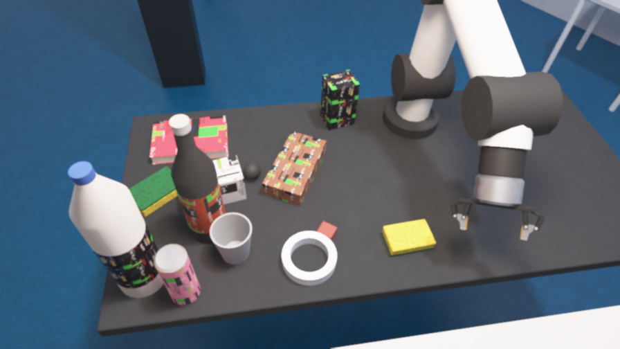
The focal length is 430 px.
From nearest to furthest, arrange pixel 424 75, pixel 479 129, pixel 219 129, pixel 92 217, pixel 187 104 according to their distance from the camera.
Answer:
pixel 92 217 < pixel 479 129 < pixel 424 75 < pixel 219 129 < pixel 187 104

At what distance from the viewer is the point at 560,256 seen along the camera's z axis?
2.825 ft

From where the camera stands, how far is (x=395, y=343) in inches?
8.00

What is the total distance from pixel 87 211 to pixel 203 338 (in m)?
0.912

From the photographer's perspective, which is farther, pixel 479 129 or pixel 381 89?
pixel 381 89

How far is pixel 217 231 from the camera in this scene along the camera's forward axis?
81.1 centimetres

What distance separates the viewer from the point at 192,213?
77.9 centimetres

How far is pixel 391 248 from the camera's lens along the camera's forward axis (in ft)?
2.750

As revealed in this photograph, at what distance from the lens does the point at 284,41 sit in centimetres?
246.7

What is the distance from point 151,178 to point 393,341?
2.708 ft

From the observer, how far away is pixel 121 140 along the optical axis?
1.929 meters

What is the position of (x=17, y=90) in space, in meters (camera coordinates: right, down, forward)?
(-1.466, -0.422, 2.133)

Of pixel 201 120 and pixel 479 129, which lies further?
pixel 201 120

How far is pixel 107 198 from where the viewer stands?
602 mm

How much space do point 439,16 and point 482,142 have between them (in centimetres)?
27.6

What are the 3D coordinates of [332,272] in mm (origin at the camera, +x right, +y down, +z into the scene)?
(43, 189, 819)

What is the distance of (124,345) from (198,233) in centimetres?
76.8
